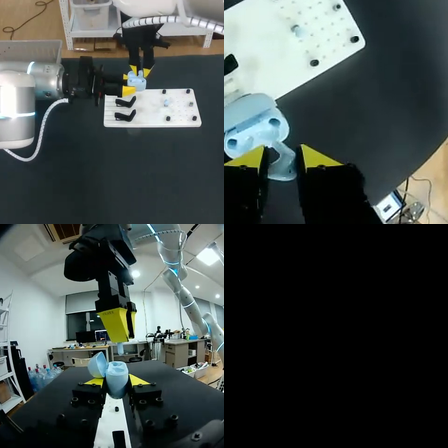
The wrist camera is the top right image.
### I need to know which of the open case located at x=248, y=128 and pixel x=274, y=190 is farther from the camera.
Pixel x=274, y=190.

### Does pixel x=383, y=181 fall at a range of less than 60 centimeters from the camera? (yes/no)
Yes.

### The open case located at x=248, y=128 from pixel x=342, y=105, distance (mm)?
Approximately 230 millimeters.

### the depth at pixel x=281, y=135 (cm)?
Approximately 13.7 centimeters.

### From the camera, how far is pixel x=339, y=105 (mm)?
Approximately 341 millimeters.

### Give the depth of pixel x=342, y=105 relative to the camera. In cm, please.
Approximately 34.3 centimeters.

